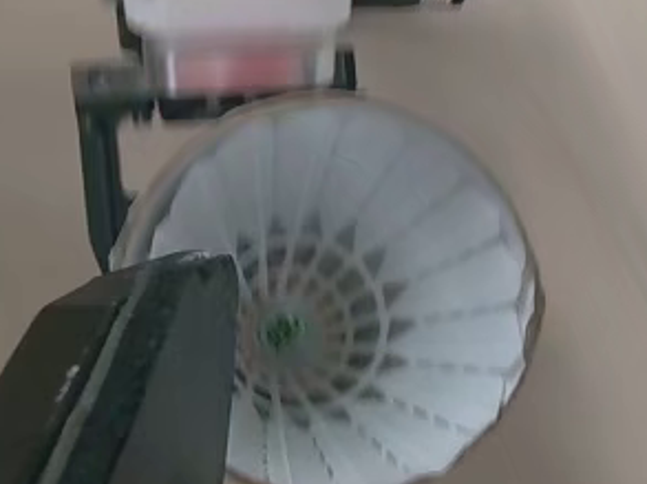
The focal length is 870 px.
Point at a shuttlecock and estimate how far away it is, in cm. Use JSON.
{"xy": [352, 290], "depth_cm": 16.5}
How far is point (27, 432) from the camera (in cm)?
6.1
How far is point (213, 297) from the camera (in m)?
0.092
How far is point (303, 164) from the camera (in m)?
0.151
